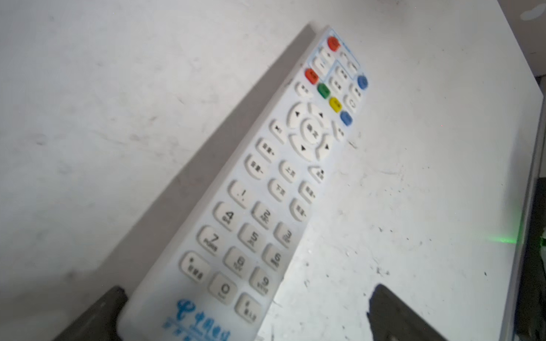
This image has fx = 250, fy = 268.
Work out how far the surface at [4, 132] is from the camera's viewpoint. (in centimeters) 7.9 centimeters
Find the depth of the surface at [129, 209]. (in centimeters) 9.9 centimeters
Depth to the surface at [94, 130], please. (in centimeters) 9.4 centimeters
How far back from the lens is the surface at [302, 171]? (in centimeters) 12.6 centimeters
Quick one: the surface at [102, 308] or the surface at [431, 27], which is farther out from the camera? the surface at [431, 27]
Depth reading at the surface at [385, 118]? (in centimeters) 20.1 centimeters
